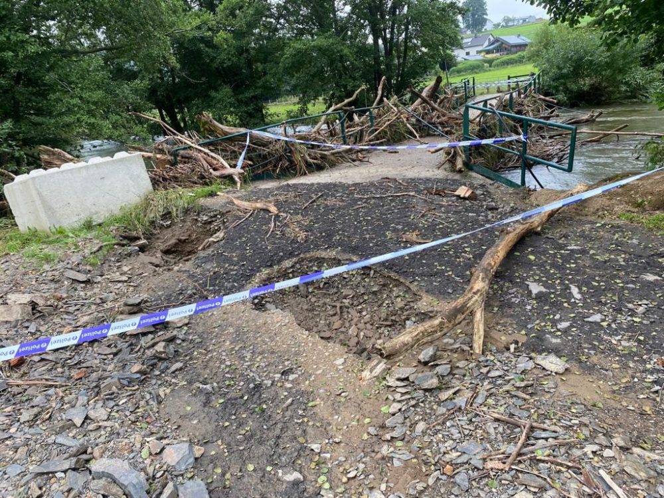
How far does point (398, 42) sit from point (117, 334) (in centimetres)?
2492

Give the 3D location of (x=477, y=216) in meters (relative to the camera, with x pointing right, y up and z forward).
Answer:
(1.91, 0.43, 5.52)

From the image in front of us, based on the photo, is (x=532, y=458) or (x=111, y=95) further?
(x=111, y=95)

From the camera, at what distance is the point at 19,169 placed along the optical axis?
10.3 metres

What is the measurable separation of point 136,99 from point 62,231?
461 inches

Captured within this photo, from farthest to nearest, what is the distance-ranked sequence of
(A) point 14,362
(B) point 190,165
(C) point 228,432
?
(B) point 190,165
(A) point 14,362
(C) point 228,432

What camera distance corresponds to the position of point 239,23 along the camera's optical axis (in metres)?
22.7

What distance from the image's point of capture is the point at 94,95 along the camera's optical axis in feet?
40.4

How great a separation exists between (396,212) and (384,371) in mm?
3157

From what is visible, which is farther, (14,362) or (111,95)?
(111,95)

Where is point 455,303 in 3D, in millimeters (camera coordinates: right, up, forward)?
(1015, -449, 3434)

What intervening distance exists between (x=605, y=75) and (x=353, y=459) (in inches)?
1045

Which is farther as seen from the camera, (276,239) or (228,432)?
(276,239)

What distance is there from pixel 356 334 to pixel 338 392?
2.98ft

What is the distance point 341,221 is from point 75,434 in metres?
3.97

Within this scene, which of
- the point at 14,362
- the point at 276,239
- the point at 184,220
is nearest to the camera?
the point at 14,362

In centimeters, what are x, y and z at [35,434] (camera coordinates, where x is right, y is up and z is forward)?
(-199, -124, 281)

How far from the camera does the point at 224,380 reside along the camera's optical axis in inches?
132

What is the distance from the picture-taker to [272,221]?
612cm

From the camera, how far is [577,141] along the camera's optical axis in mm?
11844

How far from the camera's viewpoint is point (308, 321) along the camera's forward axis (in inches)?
168

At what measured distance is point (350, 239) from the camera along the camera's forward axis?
5.37 meters

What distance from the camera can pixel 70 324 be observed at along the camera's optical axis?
4.12 metres
